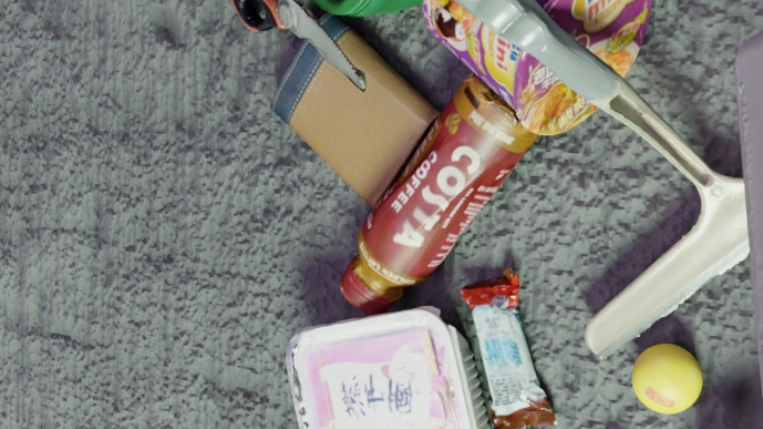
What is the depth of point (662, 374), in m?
0.57
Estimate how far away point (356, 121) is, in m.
0.68
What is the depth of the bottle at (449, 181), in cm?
65.7
